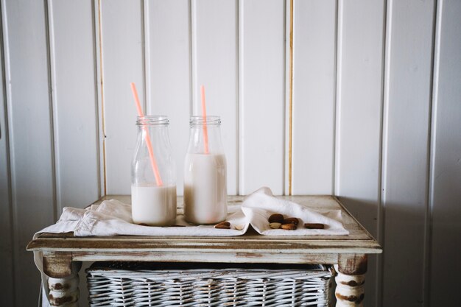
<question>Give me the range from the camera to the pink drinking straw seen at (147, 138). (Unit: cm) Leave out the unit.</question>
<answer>82.6</answer>
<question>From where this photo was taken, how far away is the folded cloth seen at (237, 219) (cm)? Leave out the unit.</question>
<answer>86.5</answer>
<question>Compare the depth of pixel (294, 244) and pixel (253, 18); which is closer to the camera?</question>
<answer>pixel (294, 244)</answer>
